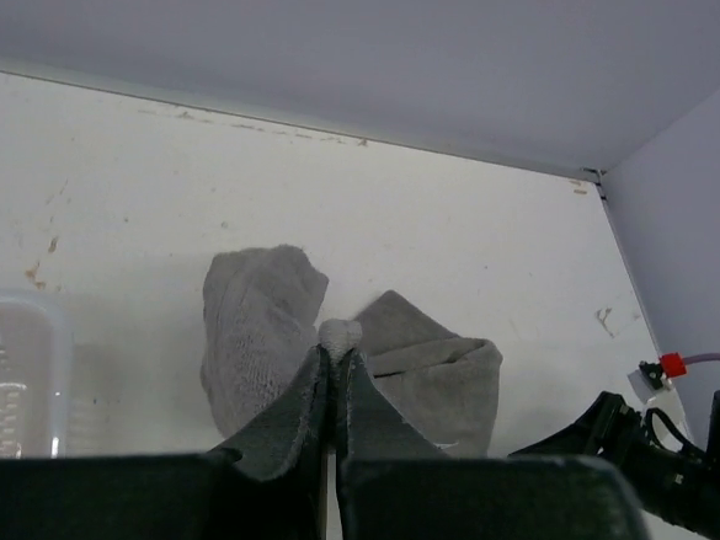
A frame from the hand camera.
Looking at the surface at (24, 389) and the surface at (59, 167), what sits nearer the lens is the surface at (24, 389).
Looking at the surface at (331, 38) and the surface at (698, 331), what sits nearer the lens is the surface at (331, 38).
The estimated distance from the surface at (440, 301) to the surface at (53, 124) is 472 millimetres.
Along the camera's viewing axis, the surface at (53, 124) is 506 millimetres out.
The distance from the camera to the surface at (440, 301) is 595 millimetres.
